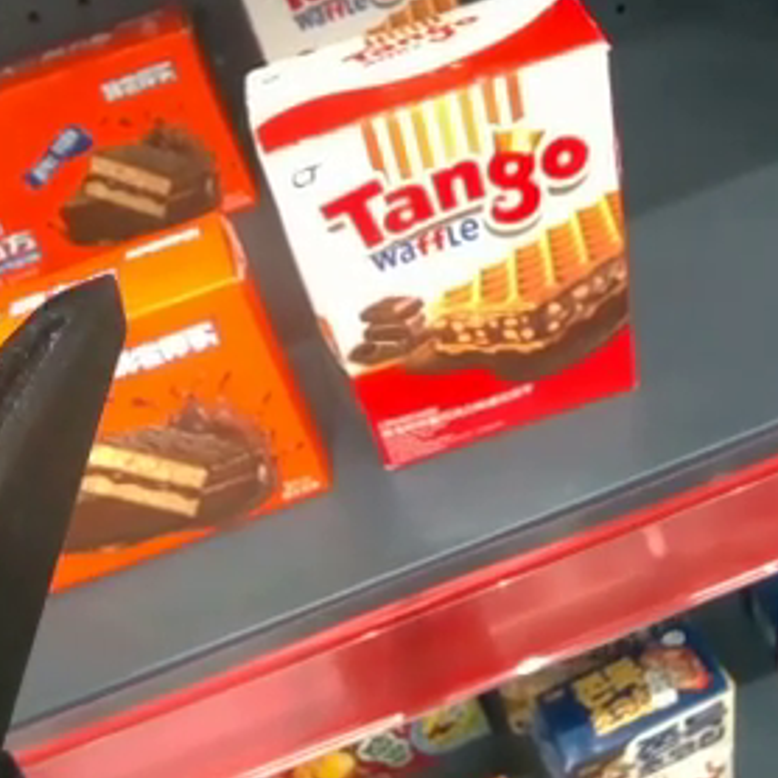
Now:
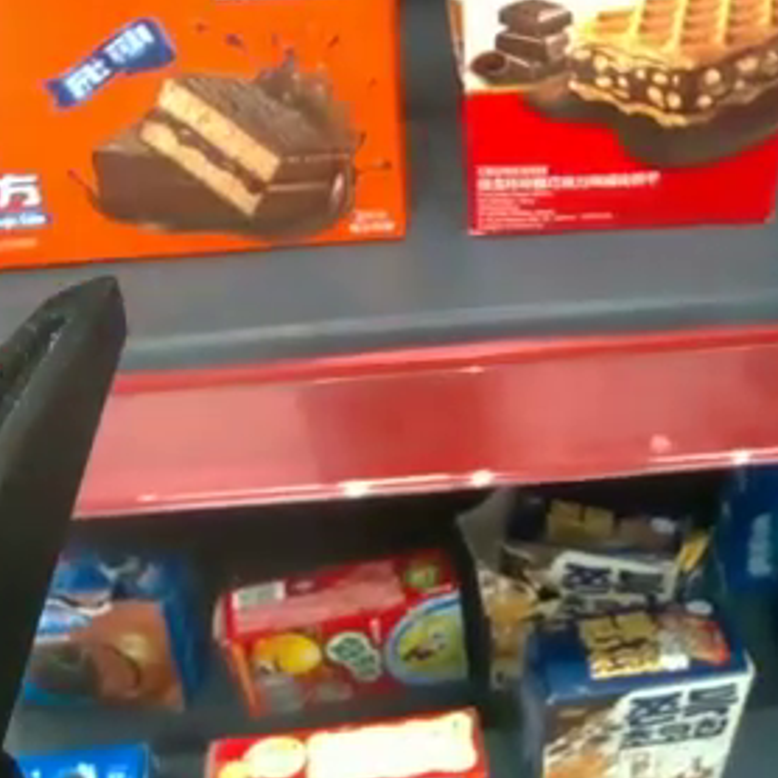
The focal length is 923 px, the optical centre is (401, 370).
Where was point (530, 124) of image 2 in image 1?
[412, 382]
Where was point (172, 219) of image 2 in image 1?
[125, 538]
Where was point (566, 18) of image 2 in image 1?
[418, 303]
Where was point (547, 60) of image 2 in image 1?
[411, 335]
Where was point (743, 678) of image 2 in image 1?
[726, 694]
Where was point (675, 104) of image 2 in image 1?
[530, 335]
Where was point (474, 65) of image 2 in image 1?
[351, 356]
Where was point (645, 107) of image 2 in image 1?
[505, 345]
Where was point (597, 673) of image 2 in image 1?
[601, 729]
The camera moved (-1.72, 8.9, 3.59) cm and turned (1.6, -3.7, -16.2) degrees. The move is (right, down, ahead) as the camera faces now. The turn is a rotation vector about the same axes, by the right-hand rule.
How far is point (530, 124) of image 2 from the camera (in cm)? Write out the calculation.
In image 1: (412, 382)
Lens distortion: small
Without the rotation = (412, 382) rotated by (-1.6, 3.7, 16.2) degrees = (464, 419)
Shift in y = 419 - 124 = 295 px
Pixels from centre = 419 - 370 = 49 px
Depth = (focal length * move down - pixels from centre * move ahead) / shift = (923 * 8.9 - 49 * 3.59) / 295 = (8214.7 - 175.91) / 295 = 8038.79 / 295 = 27.3 cm
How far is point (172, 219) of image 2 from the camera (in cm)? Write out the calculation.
In image 1: (125, 538)
Lens distortion: small
Without the rotation = (125, 538) rotated by (-1.6, 3.7, 16.2) degrees = (148, 487)
Shift in y = 487 - 219 = 268 px
Pixels from centre = 487 - 370 = 117 px
Depth = (focal length * move down - pixels from centre * move ahead) / shift = (923 * 8.9 - 117 * 3.59) / 268 = (8214.7 - 420.03) / 268 = 7794.67 / 268 = 29.1 cm
